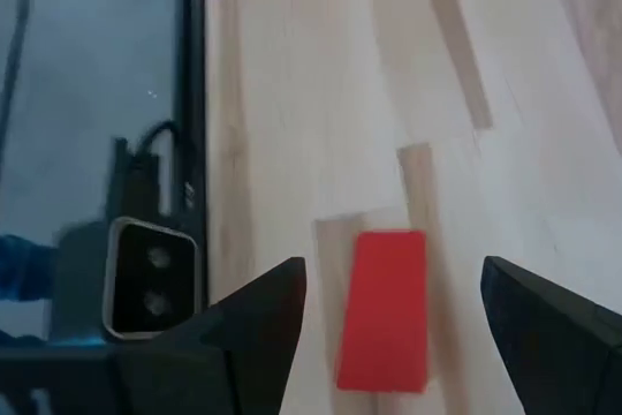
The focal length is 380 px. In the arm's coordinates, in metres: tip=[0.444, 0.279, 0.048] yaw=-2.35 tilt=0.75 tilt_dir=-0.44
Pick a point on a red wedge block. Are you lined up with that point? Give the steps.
Red wedge block: at (384, 306)
Spot straight below the gripper: (413, 288)
Gap right in the image ≈ -0.011 m
Gap up in the image ≈ -0.006 m
Image right, in the arm's axes = (cos(yaw), sin(yaw)) = (cos(-2.35), sin(-2.35)) = (-0.703, -0.711)
Image up, in the arm's axes = (-sin(yaw), cos(yaw)) = (0.711, -0.703)
Move = gap right × image right + gap up × image up = -0.011 × (-0.703, -0.711) + (-0.006) × (0.711, -0.703) = (0.003, 0.012) m
Goal = tip + move = (0.444, 0.279) + (0.003, 0.012) = (0.447, 0.291) m
Length of the move = √(0.003² + 0.012²) = 0.012 m
Lined up (within 0.02 m)? 0.012 < 0.02, so yes
